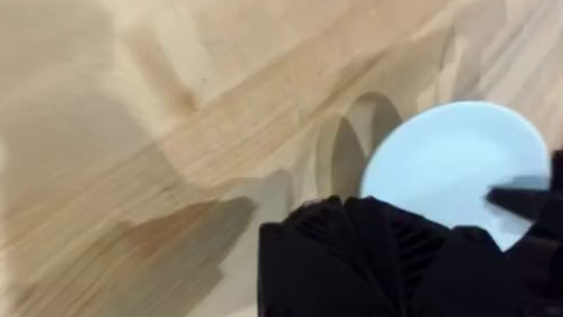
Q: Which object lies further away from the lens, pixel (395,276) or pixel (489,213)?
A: Pixel (489,213)
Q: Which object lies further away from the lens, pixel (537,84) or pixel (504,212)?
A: Pixel (537,84)
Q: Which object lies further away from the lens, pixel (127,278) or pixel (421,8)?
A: Pixel (421,8)
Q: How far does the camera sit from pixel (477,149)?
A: 254 mm
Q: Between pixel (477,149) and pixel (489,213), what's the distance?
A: 46 mm
